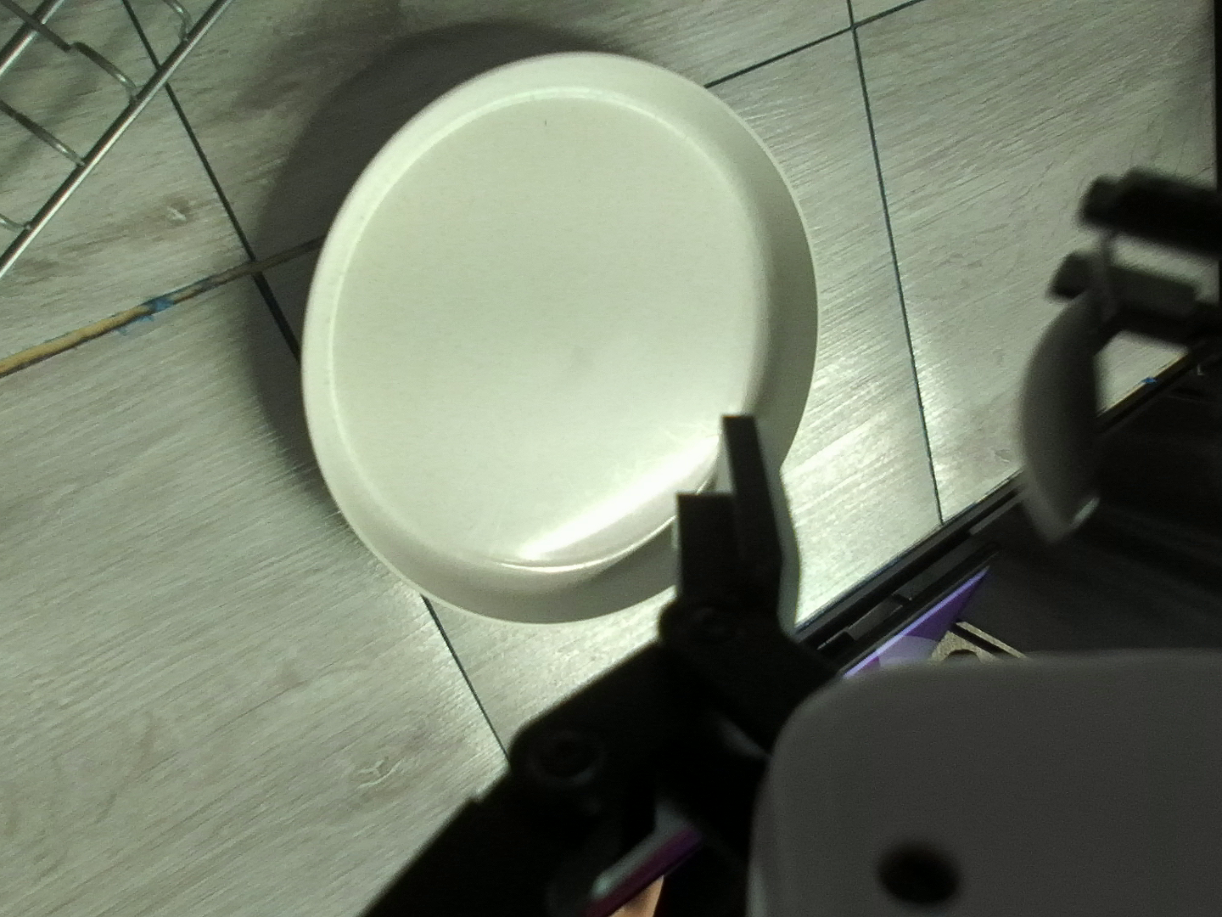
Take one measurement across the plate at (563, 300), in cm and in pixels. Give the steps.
Actual size ≈ 25.1 cm
Edges: (368, 547), (740, 121)
Apparent size = √((740 - 368)² + (547 - 121)²) = 566 px
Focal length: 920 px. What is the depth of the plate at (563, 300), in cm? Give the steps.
Depth = focal length × actual size / apparent size = 920 × 25.1 / 566 = 40.8 cm
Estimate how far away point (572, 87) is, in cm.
38.2
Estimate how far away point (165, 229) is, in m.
0.33
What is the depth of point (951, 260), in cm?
53.7
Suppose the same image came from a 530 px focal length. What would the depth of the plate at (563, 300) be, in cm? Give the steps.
Depth = focal length × actual size / apparent size = 530 × 25.1 / 566 = 23.5 cm
